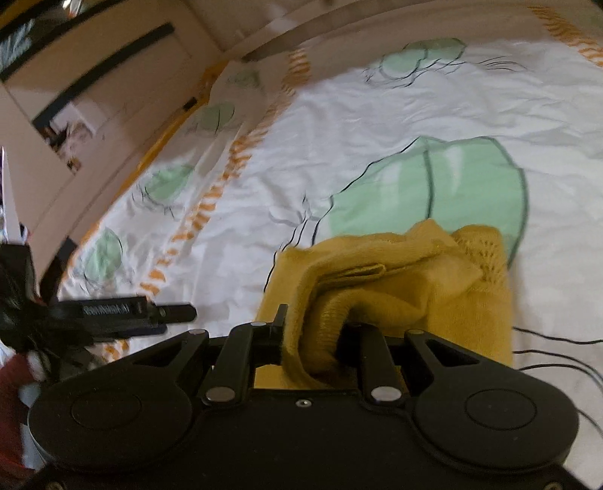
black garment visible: No
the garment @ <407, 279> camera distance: 11.3 cm
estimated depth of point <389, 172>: 28.1 cm
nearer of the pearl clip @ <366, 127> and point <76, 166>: Not in the image
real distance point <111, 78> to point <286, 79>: 61.3 cm
